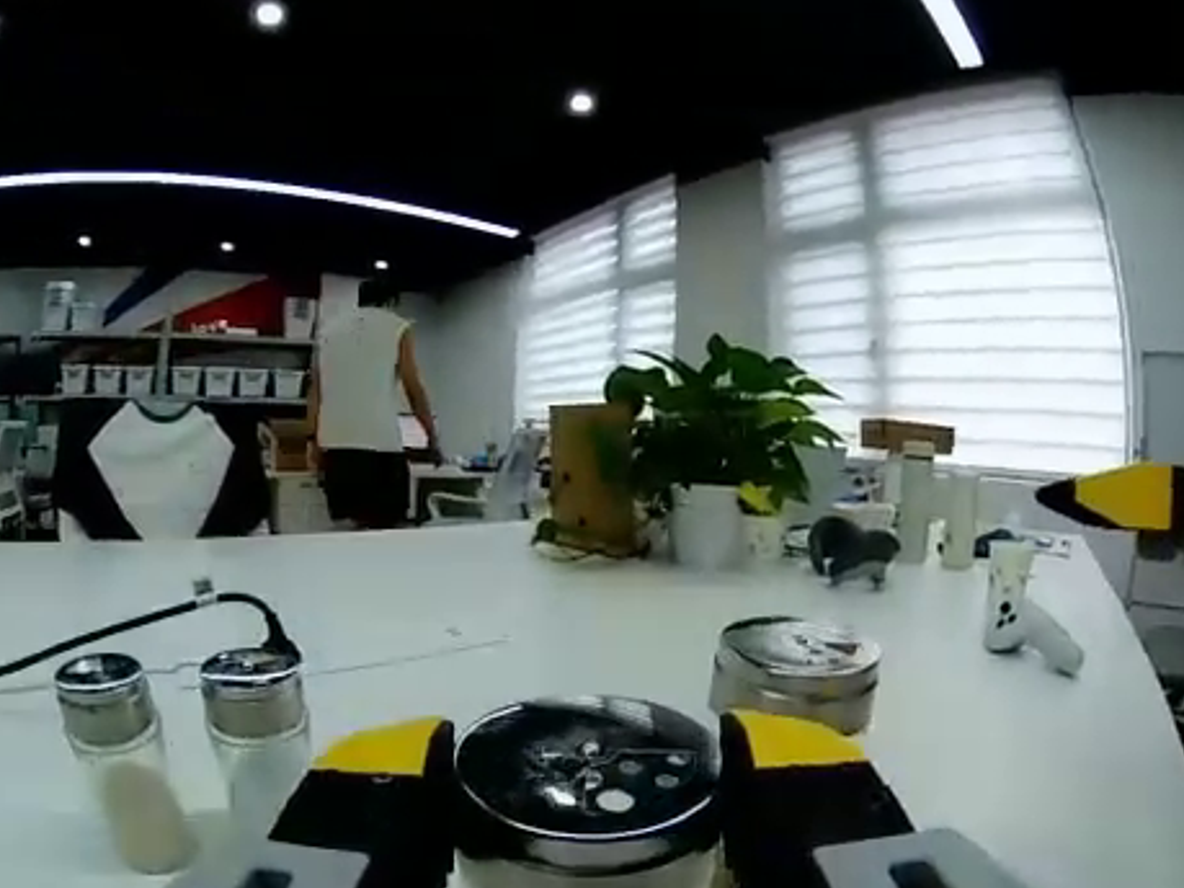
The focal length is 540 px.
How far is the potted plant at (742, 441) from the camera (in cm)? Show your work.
Actual size ≈ 29.9 cm
Edge pixels: (634, 474), (817, 420)
Size in the image = √((817 − 634)² + (474 − 420)²) = 191 px
Distance = focal length × actual size / size in the image = 540 × 29.9 / 191 = 84.5 cm
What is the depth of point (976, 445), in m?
1.788
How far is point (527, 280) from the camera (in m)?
4.280
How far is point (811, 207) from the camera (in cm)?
230.3
